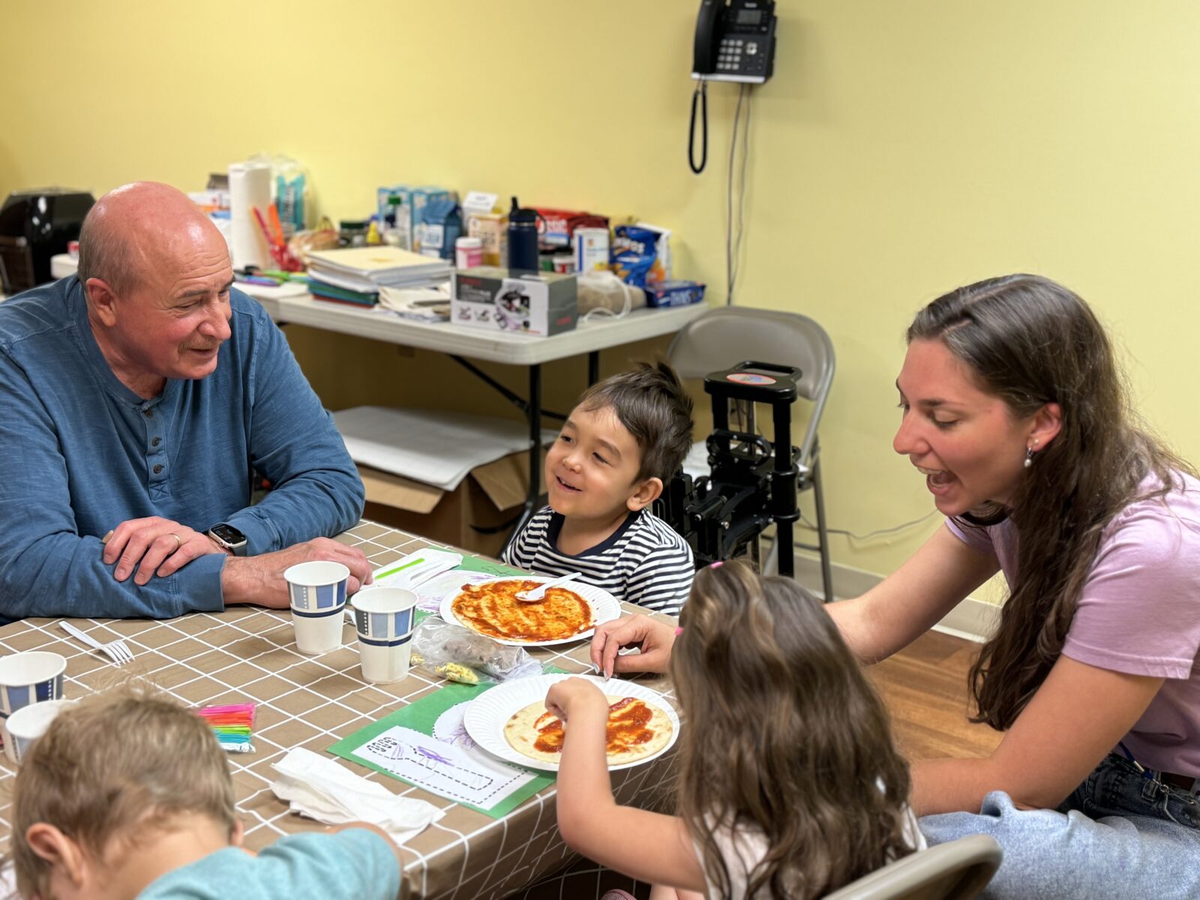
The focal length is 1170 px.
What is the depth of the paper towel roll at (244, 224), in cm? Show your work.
Endpoints: (249, 163), (251, 265)
Actual size ≈ 34.4 cm
Apparent size = √((251 − 249)² + (265 − 163)²) = 102 px
Distance from the camera = focal length × actual size / apparent size = 1170 × 34.4 / 102 = 394.6 cm
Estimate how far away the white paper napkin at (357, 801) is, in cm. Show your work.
Endpoints: (272, 765), (426, 827)
Actual size ≈ 15.6 cm
Apparent size = √((426 − 272)² + (827 − 765)²) = 166 px
Distance from the camera = focal length × actual size / apparent size = 1170 × 15.6 / 166 = 110.0 cm
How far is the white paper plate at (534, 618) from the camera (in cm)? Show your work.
Endpoints: (440, 611), (621, 611)
Actual size ≈ 24.7 cm
Apparent size = 621 − 440 = 181 px
Distance from the camera = focal length × actual size / apparent size = 1170 × 24.7 / 181 = 159.7 cm
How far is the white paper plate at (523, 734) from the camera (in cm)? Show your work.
Endpoints: (463, 723), (679, 723)
Actual size ≈ 24.1 cm
Apparent size = 679 − 463 = 216 px
Distance from the camera = focal length × actual size / apparent size = 1170 × 24.1 / 216 = 130.5 cm
